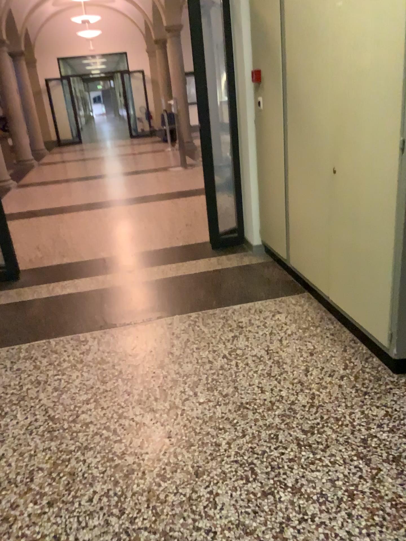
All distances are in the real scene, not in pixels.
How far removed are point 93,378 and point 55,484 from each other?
2.33 ft

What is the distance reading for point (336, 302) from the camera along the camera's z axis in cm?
277

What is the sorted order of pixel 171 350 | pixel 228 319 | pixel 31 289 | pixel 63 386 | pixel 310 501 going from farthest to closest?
pixel 31 289, pixel 228 319, pixel 171 350, pixel 63 386, pixel 310 501

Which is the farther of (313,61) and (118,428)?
(313,61)

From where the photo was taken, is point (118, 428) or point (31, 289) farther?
point (31, 289)

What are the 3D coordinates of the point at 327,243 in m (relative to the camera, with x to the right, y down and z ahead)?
(0.76, -0.13, 2.74)

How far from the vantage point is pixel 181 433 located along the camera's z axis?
2.04 metres

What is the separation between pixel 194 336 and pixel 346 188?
1.25 metres

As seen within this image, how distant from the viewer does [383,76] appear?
75.5 inches

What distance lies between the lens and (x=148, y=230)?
4910 mm

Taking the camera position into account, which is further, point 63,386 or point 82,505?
point 63,386

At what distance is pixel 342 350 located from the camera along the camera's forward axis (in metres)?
2.50

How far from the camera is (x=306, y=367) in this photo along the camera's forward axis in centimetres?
239

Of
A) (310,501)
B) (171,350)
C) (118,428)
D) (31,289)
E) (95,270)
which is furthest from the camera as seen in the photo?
(95,270)

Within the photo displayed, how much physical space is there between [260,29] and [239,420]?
2.70 metres

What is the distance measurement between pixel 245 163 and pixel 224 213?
633 mm

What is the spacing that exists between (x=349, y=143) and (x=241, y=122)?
1.68 m

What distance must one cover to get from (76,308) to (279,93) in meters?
2.10

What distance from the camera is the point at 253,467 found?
182 cm

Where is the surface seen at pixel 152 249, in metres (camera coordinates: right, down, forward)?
(-0.48, -0.15, 4.38)

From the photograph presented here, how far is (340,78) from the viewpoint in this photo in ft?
7.41

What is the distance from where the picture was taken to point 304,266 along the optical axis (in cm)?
322

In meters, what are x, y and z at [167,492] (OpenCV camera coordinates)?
(-0.14, 0.88, 1.75)
